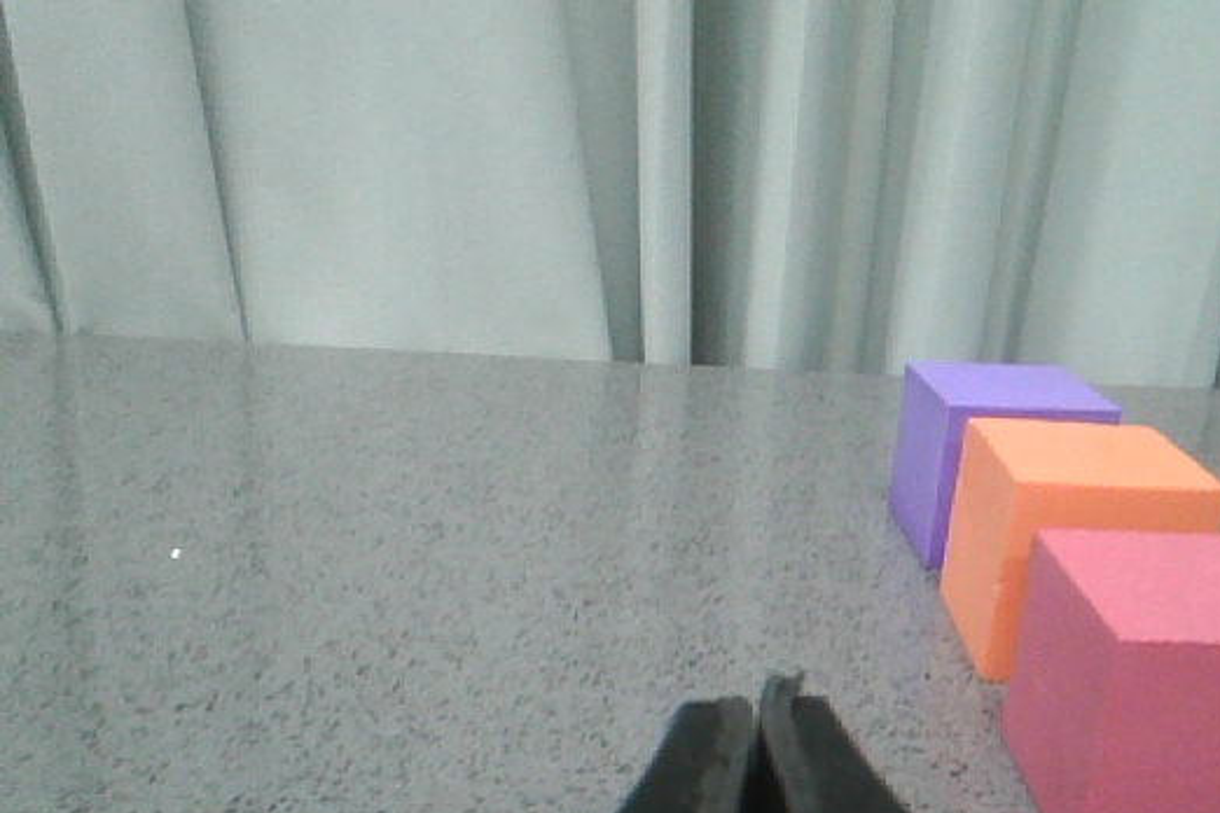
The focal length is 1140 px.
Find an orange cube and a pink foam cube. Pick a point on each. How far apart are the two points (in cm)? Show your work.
Orange cube: pixel (1031, 477), depth ≈ 30.9 cm
Pink foam cube: pixel (1193, 713), depth ≈ 23.7 cm
Difference in the image plane ≈ 5.3 cm
Depth difference = 30.9 - 23.7 = 7.2 cm
Distance = √(difference in the image plane² + depth difference²) = √(5.3² + 7.2²) = 8.9 cm
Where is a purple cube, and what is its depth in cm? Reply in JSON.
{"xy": [947, 395], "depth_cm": 39.2}
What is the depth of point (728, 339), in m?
0.668
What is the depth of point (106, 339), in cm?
61.7
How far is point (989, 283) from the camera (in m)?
0.660
